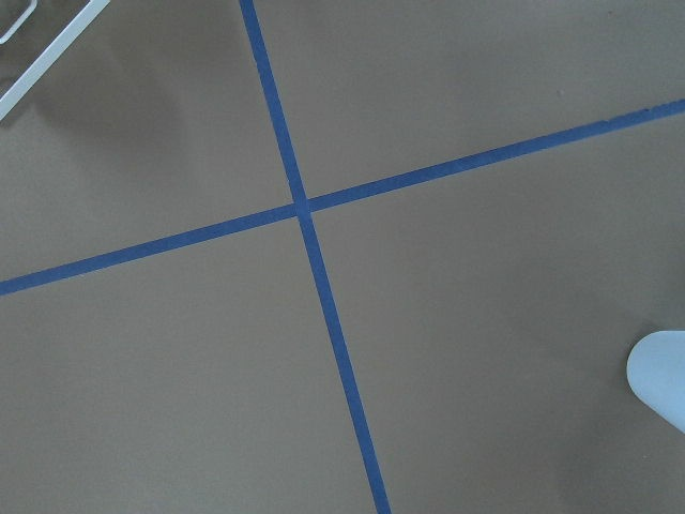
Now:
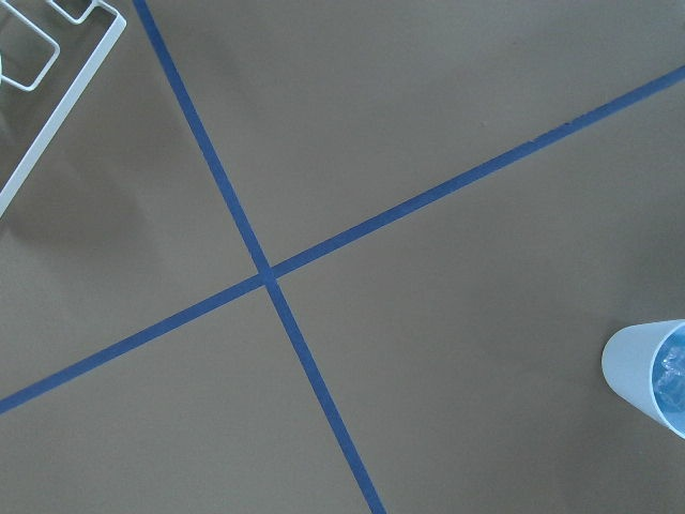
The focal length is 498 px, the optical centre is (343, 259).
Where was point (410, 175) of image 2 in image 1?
[472, 130]
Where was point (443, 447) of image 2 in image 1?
[449, 415]
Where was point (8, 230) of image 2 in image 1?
[33, 106]
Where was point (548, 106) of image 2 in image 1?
[631, 86]
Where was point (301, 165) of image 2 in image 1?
[359, 97]
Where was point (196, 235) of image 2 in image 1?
[235, 149]
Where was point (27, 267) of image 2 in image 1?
[49, 149]
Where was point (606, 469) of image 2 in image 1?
[606, 467]
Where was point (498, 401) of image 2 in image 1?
[513, 380]
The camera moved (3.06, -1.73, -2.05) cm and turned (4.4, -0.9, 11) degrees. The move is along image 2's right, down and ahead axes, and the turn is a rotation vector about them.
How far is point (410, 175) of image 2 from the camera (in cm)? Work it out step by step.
Same point in image 1: (472, 130)
Lens distortion: small
Corrected for the turn = (472, 130) rotated by (-4.4, 0.9, -11) degrees = (455, 147)
Shift in x = 455 - 410 = 45 px
Pixels from centre = 455 - 343 = 112 px
Depth = (focal length · move right - pixels from centre · move ahead) / shift = (498 · 3.06 - 112 · (-2.05)) / 45 = (1523.88 - (-229.6)) / 45 = 1753.48 / 45 = 39.0 cm
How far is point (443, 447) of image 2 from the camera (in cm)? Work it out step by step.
Same point in image 1: (449, 415)
Lens distortion: small
Corrected for the turn = (449, 415) rotated by (-4.4, 0.9, -11) degrees = (492, 434)
Shift in x = 492 - 443 = 49 px
Pixels from centre = 492 - 343 = 149 px
Depth = (focal length · move right - pixels from centre · move ahead) / shift = (498 · 3.06 - 149 · (-2.05)) / 49 = (1523.88 - (-305.45)) / 49 = 1829.33 / 49 = 37.3 cm
